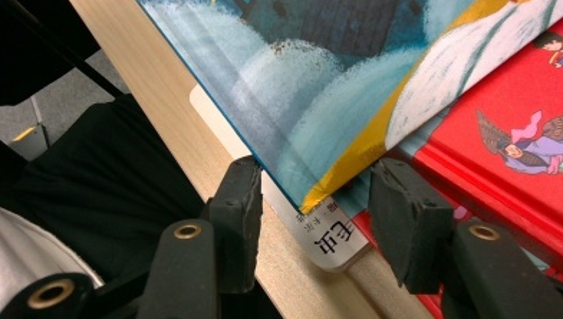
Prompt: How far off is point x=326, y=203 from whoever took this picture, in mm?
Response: From the lens, point x=326, y=203 is about 127mm away.

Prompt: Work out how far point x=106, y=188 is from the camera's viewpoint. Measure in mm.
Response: The distance from the camera to point x=106, y=188 comes out to 243mm.

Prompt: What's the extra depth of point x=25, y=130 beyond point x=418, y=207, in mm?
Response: In this image, point x=25, y=130 is behind point x=418, y=207 by roughly 1267mm.

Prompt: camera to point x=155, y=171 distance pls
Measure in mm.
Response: The estimated depth of point x=155, y=171 from the camera is 251mm.

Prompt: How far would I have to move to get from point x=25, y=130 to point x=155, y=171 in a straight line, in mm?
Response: The Euclidean distance from point x=25, y=130 to point x=155, y=171 measures 1471mm.

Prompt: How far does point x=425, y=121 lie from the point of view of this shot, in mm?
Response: Point x=425, y=121 appears at a camera distance of 89mm.

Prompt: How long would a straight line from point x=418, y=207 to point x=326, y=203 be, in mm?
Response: From point x=418, y=207 to point x=326, y=203 it is 61mm.

